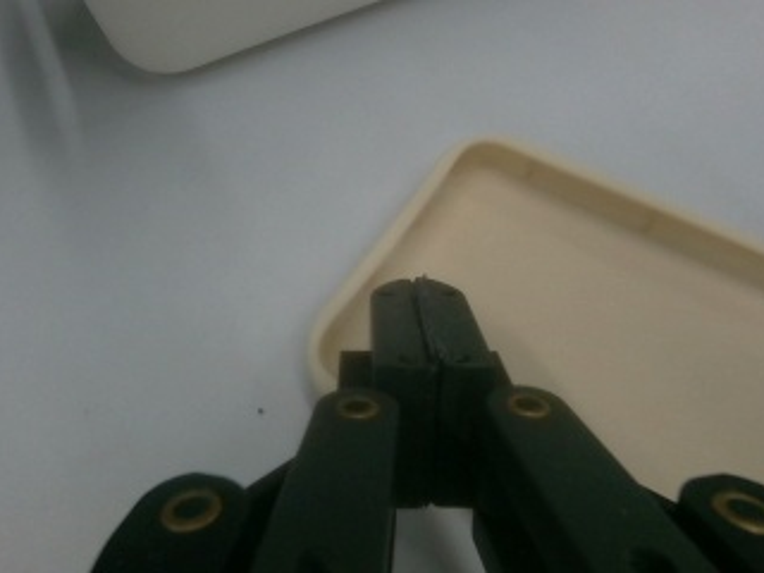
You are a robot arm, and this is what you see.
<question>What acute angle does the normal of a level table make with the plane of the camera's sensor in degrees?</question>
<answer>Approximately 63°.</answer>
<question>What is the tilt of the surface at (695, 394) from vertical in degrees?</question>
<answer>Approximately 89°.</answer>
